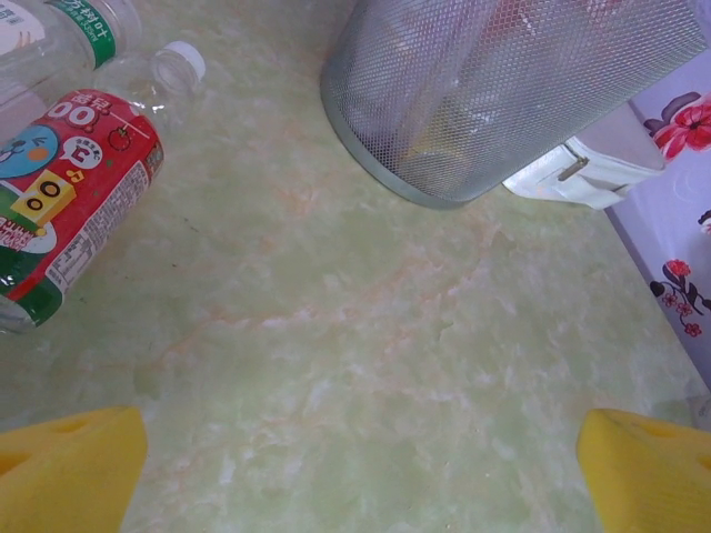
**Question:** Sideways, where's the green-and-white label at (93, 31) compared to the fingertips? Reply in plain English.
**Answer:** Probably 16.2 cm left.

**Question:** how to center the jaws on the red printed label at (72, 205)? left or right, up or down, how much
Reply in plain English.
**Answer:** Move 13.1 cm left and 0.1 cm up.

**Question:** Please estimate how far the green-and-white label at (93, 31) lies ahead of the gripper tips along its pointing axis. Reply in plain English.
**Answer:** That'd be 22.2 cm.

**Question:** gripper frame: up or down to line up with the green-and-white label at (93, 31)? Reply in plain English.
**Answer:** The gripper should go up.

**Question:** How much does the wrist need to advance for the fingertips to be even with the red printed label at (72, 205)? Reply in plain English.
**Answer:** 11.3 cm from the fingertips.

